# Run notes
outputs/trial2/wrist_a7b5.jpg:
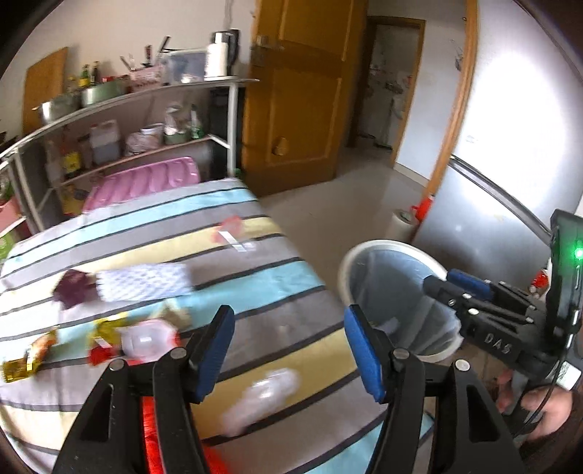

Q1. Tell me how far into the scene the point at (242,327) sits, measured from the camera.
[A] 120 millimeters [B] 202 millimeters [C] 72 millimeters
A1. [B] 202 millimeters

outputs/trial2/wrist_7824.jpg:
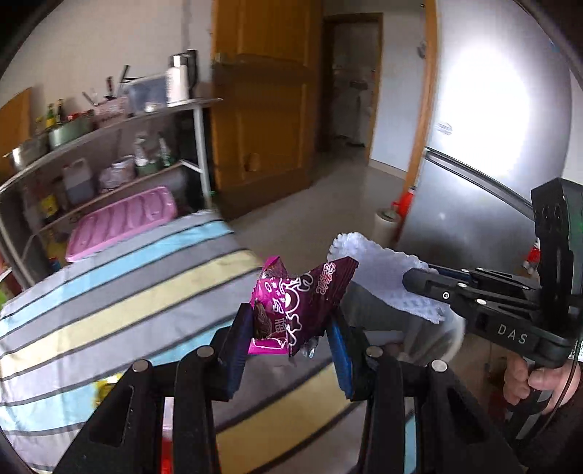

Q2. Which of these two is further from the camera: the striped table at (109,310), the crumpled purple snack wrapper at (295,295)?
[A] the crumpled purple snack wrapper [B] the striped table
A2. [B] the striped table

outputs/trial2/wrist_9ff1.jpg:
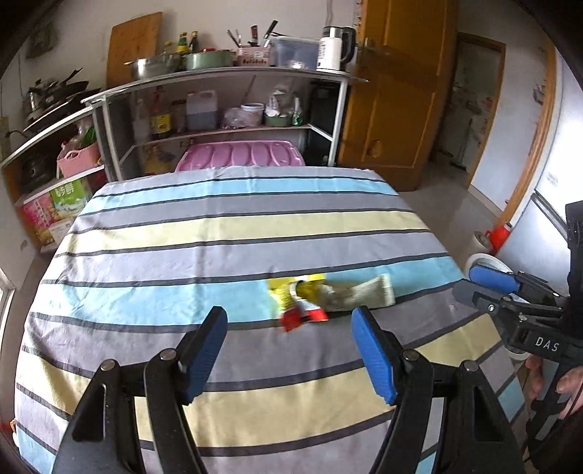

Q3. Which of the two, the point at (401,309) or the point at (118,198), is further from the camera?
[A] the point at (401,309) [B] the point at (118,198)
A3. [B] the point at (118,198)

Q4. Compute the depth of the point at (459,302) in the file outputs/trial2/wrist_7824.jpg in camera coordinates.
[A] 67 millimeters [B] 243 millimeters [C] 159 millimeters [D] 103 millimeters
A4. [D] 103 millimeters

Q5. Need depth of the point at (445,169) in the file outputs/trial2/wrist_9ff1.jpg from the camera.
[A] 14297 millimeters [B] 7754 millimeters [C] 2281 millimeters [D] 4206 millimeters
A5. [C] 2281 millimeters

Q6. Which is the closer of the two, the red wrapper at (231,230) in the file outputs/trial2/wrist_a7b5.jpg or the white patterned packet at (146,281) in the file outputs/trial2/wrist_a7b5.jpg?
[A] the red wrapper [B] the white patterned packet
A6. [B] the white patterned packet

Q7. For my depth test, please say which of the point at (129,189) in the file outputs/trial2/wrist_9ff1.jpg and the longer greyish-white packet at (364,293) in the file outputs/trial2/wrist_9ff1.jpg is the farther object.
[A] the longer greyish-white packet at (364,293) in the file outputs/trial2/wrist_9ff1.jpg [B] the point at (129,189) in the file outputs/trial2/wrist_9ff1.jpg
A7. [B] the point at (129,189) in the file outputs/trial2/wrist_9ff1.jpg

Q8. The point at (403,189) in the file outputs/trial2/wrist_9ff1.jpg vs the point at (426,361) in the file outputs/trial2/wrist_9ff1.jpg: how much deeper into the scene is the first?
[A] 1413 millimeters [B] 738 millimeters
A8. [A] 1413 millimeters

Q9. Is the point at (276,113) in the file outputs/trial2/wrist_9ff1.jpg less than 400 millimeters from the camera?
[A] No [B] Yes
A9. [A] No

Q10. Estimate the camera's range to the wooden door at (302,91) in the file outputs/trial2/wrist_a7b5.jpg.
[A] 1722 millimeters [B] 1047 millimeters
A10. [B] 1047 millimeters

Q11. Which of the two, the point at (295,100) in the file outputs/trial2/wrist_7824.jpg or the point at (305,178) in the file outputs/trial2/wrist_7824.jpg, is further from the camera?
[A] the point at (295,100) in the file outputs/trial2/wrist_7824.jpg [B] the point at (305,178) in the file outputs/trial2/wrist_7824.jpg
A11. [B] the point at (305,178) in the file outputs/trial2/wrist_7824.jpg

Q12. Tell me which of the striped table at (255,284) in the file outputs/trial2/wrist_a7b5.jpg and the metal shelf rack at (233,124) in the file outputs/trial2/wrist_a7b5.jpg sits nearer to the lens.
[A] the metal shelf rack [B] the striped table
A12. [B] the striped table

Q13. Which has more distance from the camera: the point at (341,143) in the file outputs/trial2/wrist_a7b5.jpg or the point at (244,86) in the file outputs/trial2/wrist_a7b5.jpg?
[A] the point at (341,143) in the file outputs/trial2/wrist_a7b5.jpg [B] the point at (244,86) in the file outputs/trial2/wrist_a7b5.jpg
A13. [A] the point at (341,143) in the file outputs/trial2/wrist_a7b5.jpg

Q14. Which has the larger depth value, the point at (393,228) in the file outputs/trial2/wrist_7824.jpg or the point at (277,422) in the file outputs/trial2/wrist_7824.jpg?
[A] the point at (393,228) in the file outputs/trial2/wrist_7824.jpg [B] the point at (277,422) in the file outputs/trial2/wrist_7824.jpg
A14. [A] the point at (393,228) in the file outputs/trial2/wrist_7824.jpg

